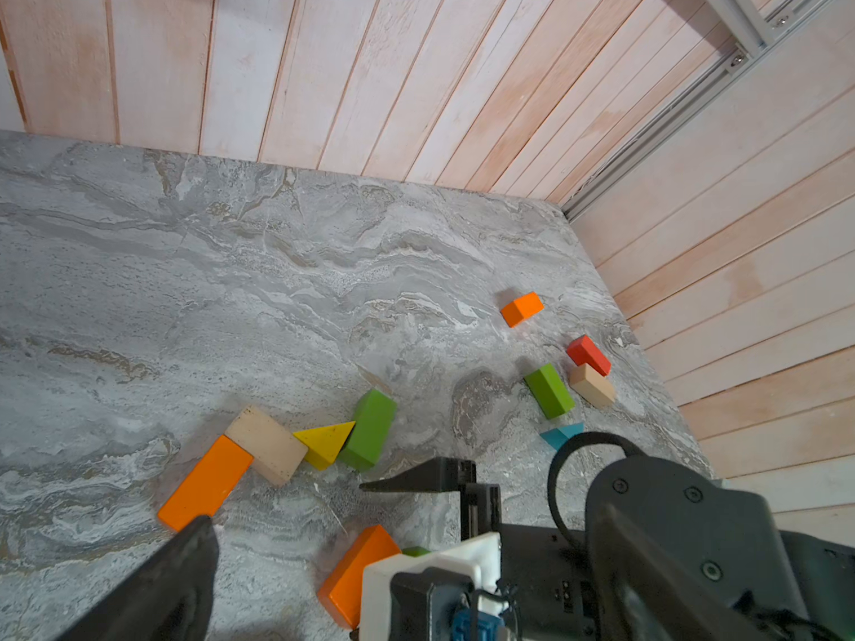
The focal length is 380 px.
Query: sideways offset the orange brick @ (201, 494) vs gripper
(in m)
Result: 0.135m to the left
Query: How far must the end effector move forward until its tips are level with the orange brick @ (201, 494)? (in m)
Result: 0.112m
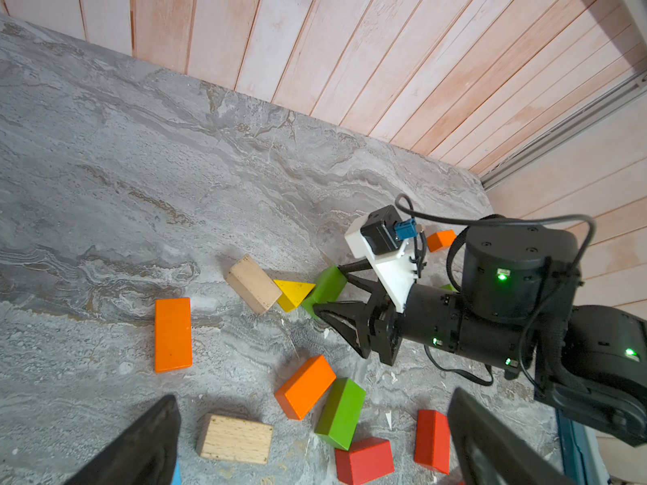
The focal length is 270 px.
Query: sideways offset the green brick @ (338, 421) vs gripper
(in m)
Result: 0.026m to the right
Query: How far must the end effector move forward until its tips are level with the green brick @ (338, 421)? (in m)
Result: 0.114m
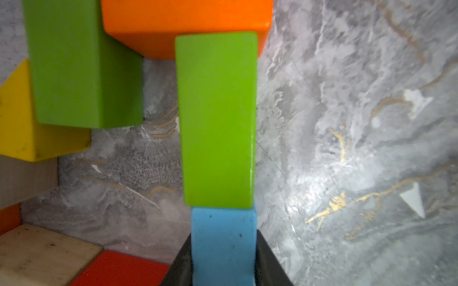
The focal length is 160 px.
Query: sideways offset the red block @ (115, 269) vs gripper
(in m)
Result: 0.068m to the left
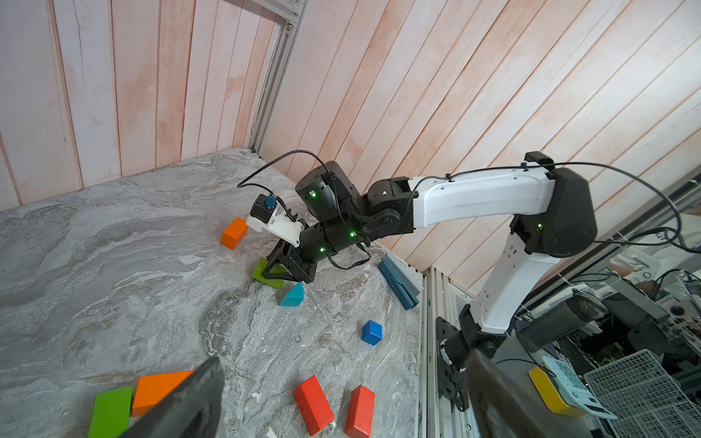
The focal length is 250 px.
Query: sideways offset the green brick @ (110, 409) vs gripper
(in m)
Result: 0.236m to the left
